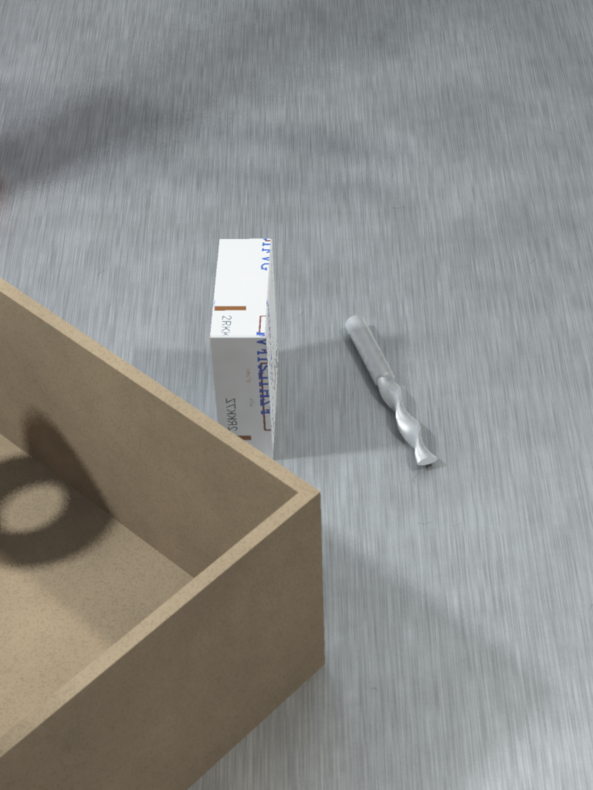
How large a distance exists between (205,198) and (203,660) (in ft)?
1.360

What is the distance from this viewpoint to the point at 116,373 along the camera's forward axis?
71.6 centimetres

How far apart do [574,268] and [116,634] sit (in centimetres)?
36.2

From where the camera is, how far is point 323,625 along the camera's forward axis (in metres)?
0.722

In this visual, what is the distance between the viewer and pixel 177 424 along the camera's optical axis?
70.1cm

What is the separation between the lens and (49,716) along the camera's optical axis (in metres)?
0.584

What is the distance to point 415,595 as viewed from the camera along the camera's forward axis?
77.0 cm

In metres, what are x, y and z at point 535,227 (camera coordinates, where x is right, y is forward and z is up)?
(0.144, 0.967, 0.102)

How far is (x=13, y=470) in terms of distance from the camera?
832 millimetres

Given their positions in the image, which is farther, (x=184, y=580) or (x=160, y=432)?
(x=184, y=580)

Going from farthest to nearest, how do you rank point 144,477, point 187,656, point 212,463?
1. point 144,477
2. point 212,463
3. point 187,656

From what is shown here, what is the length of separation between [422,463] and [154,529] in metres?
0.145

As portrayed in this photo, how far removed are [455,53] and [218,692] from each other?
0.579 m

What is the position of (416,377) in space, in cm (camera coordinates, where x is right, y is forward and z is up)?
(6.6, 87.7, 1.0)

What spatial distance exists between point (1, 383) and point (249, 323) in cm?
13.4

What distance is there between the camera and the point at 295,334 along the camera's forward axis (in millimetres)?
905

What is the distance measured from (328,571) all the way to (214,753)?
12.0cm

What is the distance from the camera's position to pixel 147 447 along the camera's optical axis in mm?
736

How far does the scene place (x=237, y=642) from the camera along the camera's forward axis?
667mm

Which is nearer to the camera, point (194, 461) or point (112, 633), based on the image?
point (194, 461)

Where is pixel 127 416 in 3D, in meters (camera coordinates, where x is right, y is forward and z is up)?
(-0.077, 0.732, -0.010)

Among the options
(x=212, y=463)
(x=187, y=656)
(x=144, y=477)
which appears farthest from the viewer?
(x=144, y=477)

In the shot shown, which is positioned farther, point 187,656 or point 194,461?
point 194,461
